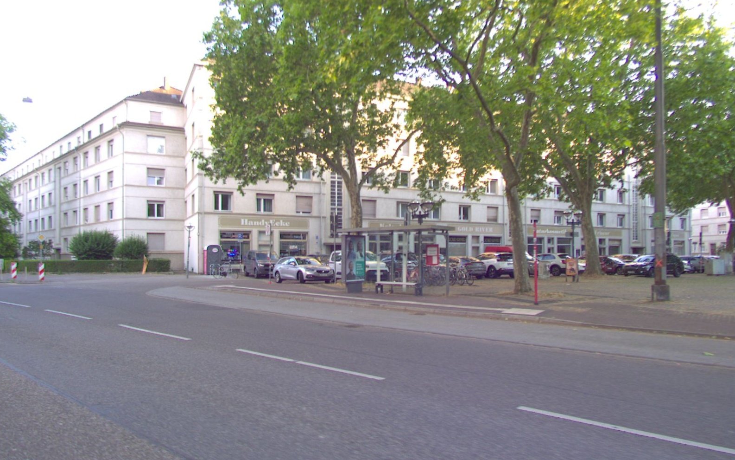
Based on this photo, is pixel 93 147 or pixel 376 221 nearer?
pixel 376 221

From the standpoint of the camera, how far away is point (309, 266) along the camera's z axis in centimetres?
2341

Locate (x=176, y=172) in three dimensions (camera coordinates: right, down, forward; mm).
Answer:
(-18510, -5374, 44071)

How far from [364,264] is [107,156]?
124ft

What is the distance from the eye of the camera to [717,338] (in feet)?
31.1

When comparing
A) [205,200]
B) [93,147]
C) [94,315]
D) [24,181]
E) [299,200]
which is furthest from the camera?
[24,181]

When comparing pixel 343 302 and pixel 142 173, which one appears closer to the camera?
pixel 343 302

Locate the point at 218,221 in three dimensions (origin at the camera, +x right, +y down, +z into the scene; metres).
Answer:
(-12.14, -0.68, 36.95)

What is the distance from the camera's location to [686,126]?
75.2 feet

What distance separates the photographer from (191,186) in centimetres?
3972

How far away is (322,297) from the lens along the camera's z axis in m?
16.8

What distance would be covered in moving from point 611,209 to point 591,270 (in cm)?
3516

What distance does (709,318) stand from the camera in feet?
36.2

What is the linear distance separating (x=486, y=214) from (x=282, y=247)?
23.1 m

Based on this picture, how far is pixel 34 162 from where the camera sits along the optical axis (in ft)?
216

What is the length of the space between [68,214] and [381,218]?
37.6 m

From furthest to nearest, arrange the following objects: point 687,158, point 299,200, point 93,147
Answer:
point 93,147 > point 299,200 > point 687,158

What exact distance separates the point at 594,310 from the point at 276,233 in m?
30.0

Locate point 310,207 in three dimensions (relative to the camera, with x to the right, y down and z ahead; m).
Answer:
(-5.10, -1.93, 41.07)

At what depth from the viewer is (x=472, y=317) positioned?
12.8 m

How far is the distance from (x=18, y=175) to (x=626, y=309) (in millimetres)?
89025

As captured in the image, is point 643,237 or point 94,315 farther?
point 643,237

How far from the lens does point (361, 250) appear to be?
18.8m
